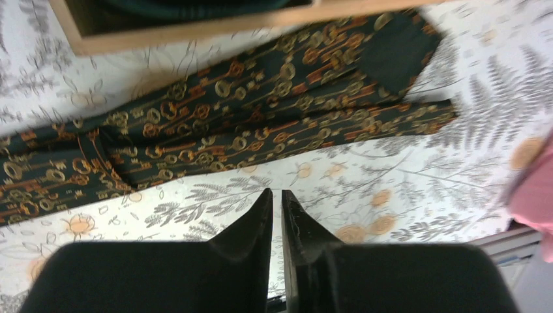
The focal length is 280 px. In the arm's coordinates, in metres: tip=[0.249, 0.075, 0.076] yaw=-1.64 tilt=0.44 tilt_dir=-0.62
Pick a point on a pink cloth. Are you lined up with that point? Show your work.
Pink cloth: at (531, 205)
Where the gripper would land: (258, 145)
Gap right in the picture ≈ 0.290 m
Gap up in the picture ≈ -0.103 m
Picture right, in the arm's axes = (cos(yaw), sin(yaw)) = (cos(-1.64), sin(-1.64)) = (-0.069, -0.998)
Picture up, in the arm's axes = (-sin(yaw), cos(yaw)) = (0.998, -0.069)
Move = gap right × picture right + gap up × picture up = 0.290 × (-0.069, -0.998) + (-0.103) × (0.998, -0.069) = (-0.123, -0.282) m
Target = tip + move = (0.249, 0.075) + (-0.123, -0.282) = (0.126, -0.207) m
Length of the move = √((-0.123)² + (-0.282)²) = 0.308 m
Lined up (within 0.02 m)? 0.308 ≥ 0.02, so no
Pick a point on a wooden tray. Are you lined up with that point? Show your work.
Wooden tray: at (102, 32)
Where the gripper would land: (258, 145)
Gap right in the picture ≈ -0.070 m
Gap up in the picture ≈ 0.079 m
Picture right, in the arm's axes = (cos(yaw), sin(yaw)) = (cos(-1.64), sin(-1.64)) = (-0.069, -0.998)
Picture up, in the arm's axes = (-sin(yaw), cos(yaw)) = (0.998, -0.069)
Move = gap right × picture right + gap up × picture up = -0.070 × (-0.069, -0.998) + 0.079 × (0.998, -0.069) = (0.084, 0.064) m
Target = tip + move = (0.249, 0.075) + (0.084, 0.064) = (0.333, 0.139) m
Length of the move = √(0.084² + 0.064²) = 0.106 m
Lined up (within 0.02 m)? 0.106 ≥ 0.02, so no
